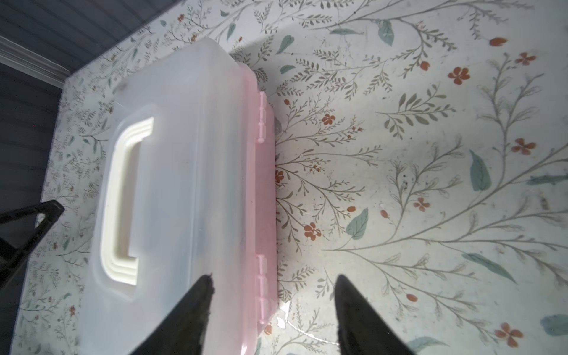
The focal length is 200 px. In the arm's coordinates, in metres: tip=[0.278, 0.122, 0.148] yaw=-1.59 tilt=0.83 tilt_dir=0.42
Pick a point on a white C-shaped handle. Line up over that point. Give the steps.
White C-shaped handle: at (119, 264)
Where the gripper would land: (324, 254)
Error right in the picture ≈ -0.146 m
Error up in the picture ≈ -0.002 m
Picture right, in the arm's axes = (cos(yaw), sin(yaw)) = (cos(-1.59), sin(-1.59)) = (-0.019, -1.000)
Picture up, in the arm's axes = (-sin(yaw), cos(yaw)) = (1.000, -0.019)
Move = error right × picture right + error up × picture up = -0.146 × (-0.019, -1.000) + (-0.002) × (1.000, -0.019) = (0.001, 0.146) m
Target = tip + move = (0.278, 0.122) + (0.001, 0.146) = (0.279, 0.268) m
Distance to move = √(0.001² + 0.146²) = 0.146 m
Lined up before moving (within 0.02 m)? 0.146 ≥ 0.02, so no
